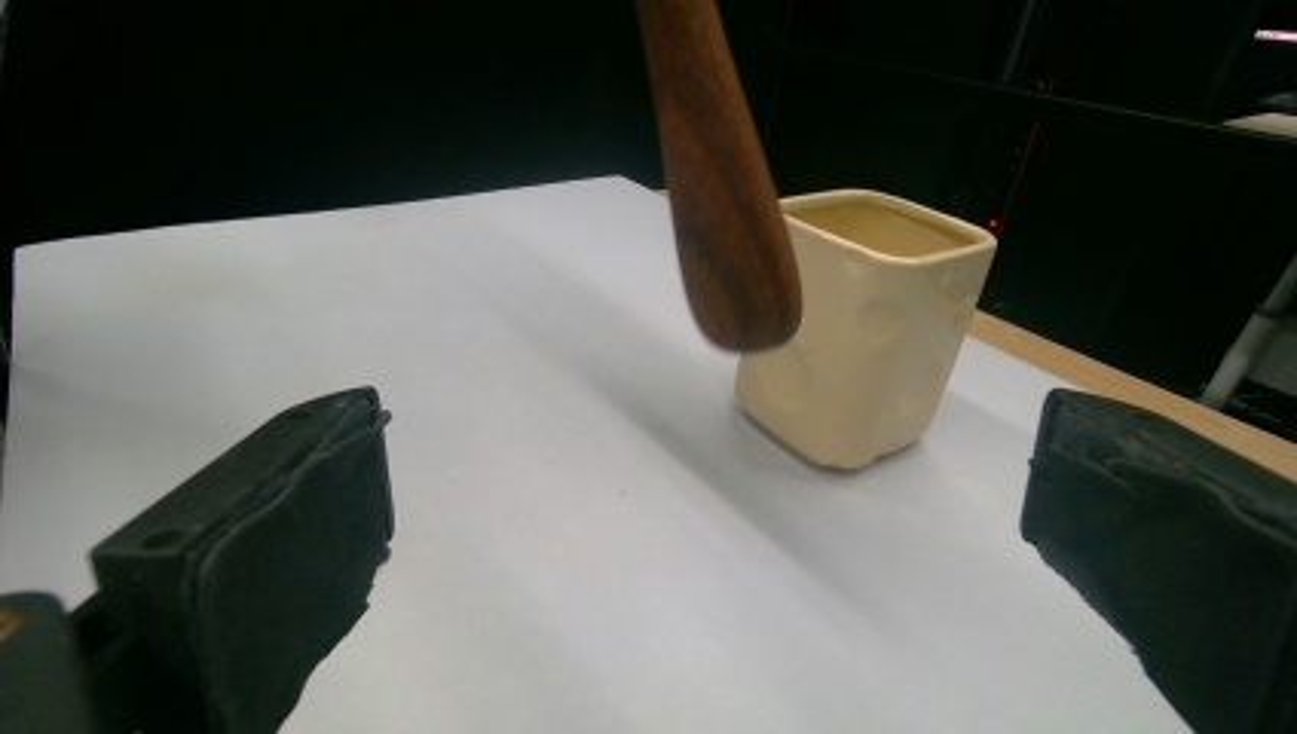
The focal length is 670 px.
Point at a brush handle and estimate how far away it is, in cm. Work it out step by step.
Position in the image: (732, 233)
Edges: (669, 183), (763, 159)
Span in the image = √((763 − 669)² + (183 − 159)²) = 97 px
Real span ≈ 2.5 cm
Depth = focal length × real span / span in the image = 670 × 2.5 / 97 = 17.3 cm
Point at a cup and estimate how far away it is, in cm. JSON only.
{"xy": [839, 389], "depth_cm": 28.6}
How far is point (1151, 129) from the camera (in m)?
0.95
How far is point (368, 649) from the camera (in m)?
0.21
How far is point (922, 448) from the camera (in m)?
0.34
